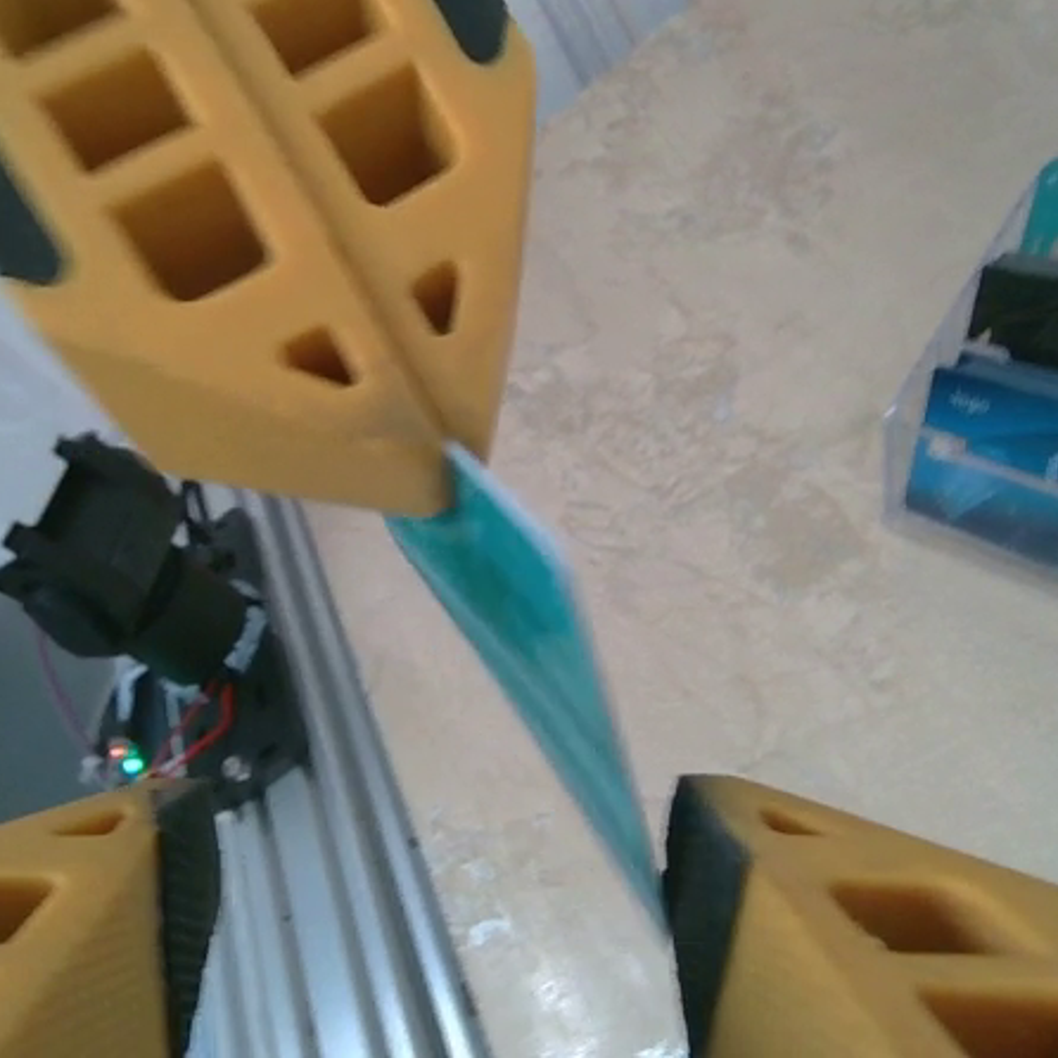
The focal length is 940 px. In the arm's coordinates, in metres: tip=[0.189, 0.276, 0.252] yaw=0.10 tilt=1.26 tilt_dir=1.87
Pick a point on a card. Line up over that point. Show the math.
Card: pixel (544, 632)
Spot straight below the gripper: below the picture
Error right in the picture: about 0.019 m
Error up in the picture: about 0.008 m
Picture right, in the arm's axes = (cos(yaw), sin(yaw)) = (cos(0.10), sin(0.10)) = (0.995, 0.100)
Picture up, in the arm's axes = (-sin(yaw), cos(yaw)) = (-0.100, 0.995)
Move = error right * picture right + error up * picture up = 0.019 * (0.995, 0.100) + 0.008 * (-0.100, 0.995) = (0.018, 0.010) m
New position = tip + move = (0.189, 0.276) + (0.018, 0.010) = (0.207, 0.286) m
Distance to move = sqrt(0.018^2 + 0.010^2) = 0.021 m
Already lined up (within 0.02 m)? 0.021 >= 0.02, so no
